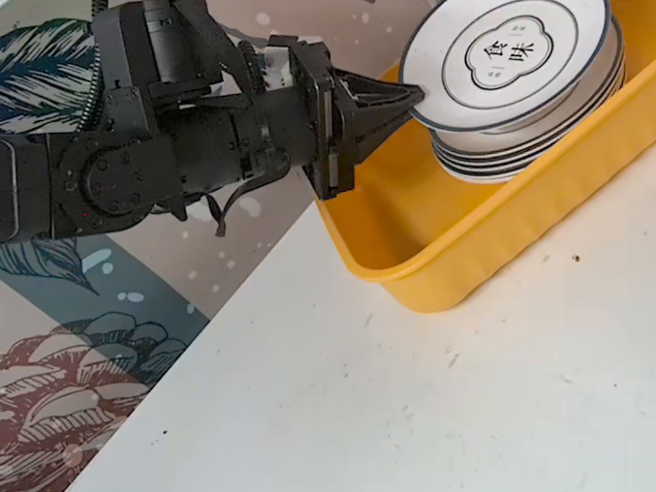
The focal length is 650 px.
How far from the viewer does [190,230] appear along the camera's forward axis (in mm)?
723

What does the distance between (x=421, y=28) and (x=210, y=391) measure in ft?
1.189

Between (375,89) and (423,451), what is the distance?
10.02 inches

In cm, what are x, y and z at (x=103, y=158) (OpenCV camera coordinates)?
(-12.5, -5.0, 40.0)

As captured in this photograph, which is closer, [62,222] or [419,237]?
[62,222]

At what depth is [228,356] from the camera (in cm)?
62.8

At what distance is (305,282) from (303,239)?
0.057 meters

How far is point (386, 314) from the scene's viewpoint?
20.80 inches

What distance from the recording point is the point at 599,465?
0.353 metres

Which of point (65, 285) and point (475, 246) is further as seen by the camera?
point (65, 285)

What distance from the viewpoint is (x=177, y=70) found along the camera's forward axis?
17.20 inches

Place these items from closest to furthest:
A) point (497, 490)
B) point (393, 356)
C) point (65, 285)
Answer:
point (497, 490) → point (393, 356) → point (65, 285)

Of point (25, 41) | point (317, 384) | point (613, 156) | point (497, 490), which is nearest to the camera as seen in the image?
point (497, 490)

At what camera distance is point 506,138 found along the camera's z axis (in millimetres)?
477

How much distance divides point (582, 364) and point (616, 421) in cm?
4.1

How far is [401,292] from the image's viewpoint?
469 mm

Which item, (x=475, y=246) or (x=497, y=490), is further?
(x=475, y=246)

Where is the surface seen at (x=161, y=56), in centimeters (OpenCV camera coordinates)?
(-10.4, -11.6, 43.3)

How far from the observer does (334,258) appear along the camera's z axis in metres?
0.617

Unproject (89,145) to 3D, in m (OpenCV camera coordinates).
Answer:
(-0.132, -0.056, 0.397)

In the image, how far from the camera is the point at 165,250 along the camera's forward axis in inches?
28.19

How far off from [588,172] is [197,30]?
28.3cm

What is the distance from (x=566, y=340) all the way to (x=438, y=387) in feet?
0.308
